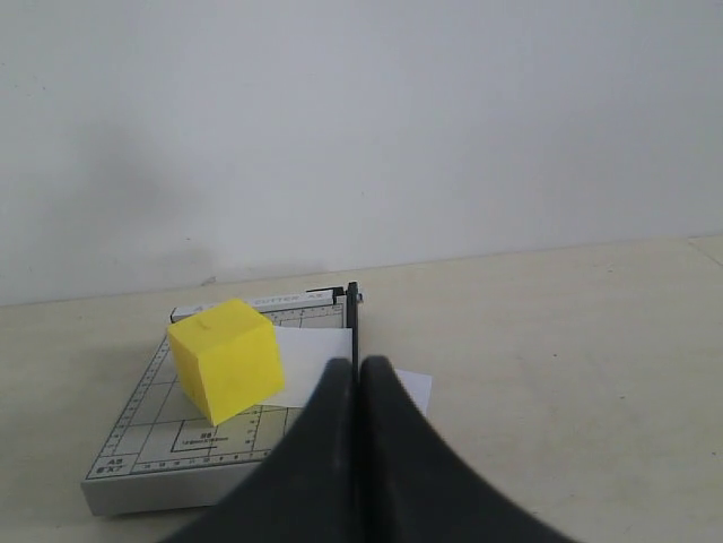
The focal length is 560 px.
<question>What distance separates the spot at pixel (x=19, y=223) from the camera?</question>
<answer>Roughly 0.691 meters</answer>
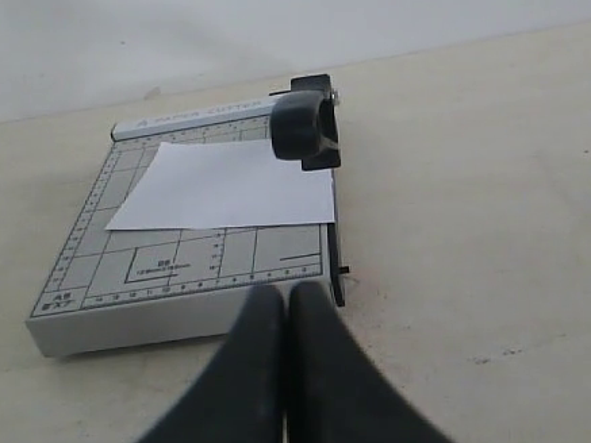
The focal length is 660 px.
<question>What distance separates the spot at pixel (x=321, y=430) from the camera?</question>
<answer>Roughly 0.076 meters</answer>
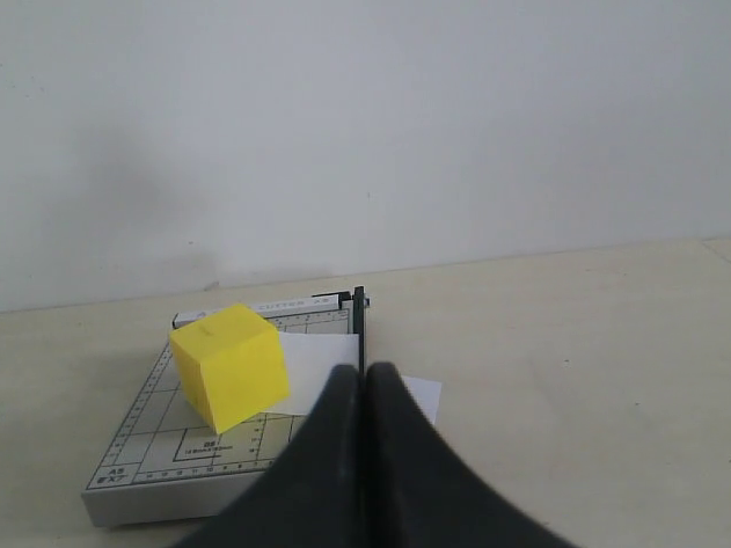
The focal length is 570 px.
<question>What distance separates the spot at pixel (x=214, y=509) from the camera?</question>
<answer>Roughly 0.385 meters</answer>
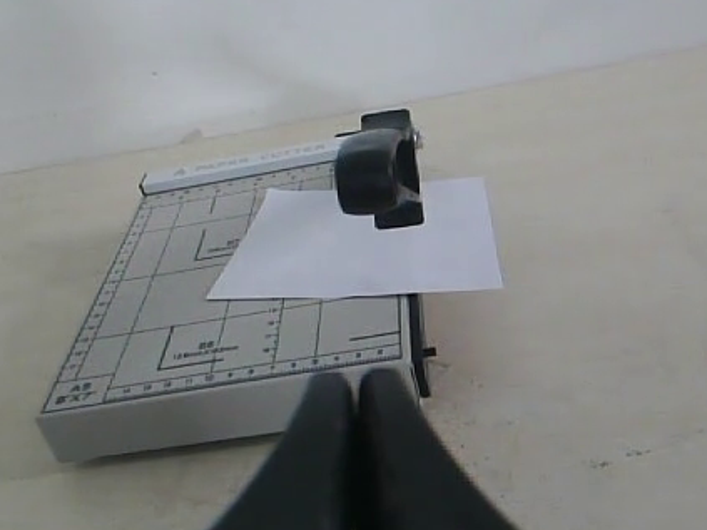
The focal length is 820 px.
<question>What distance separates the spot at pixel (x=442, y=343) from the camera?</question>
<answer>Roughly 0.427 meters</answer>
